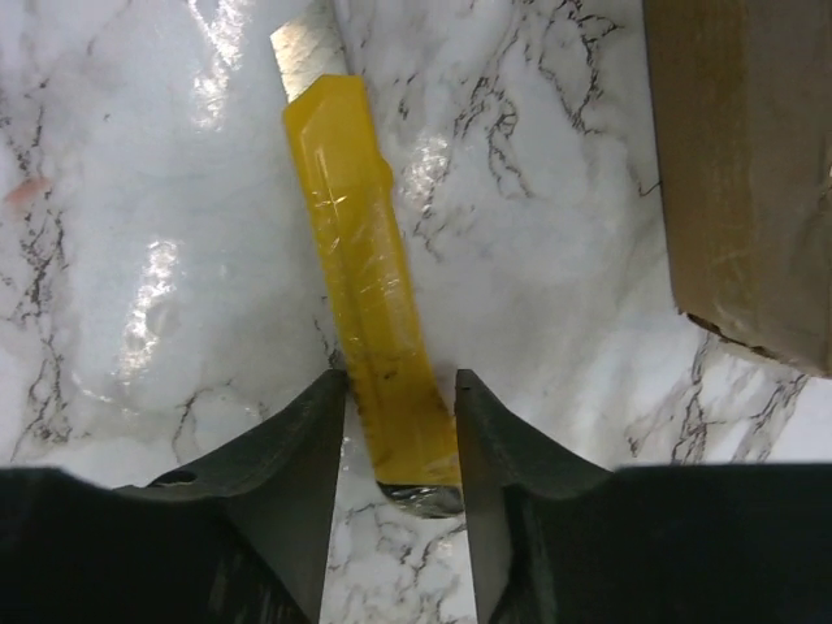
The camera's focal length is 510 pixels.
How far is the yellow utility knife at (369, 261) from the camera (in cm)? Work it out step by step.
Real span ≈ 2.2 cm
Opposite edges: (323, 273), (405, 253)
Span in the image = sqrt((405 - 323)^2 + (273 - 253)^2) = 84 px
Depth = focal length * real span / span in the image = 510 * 2.2 / 84 = 13.4 cm
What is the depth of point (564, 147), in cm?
14.8
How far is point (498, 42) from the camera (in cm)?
13.9
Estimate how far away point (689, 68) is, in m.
0.128
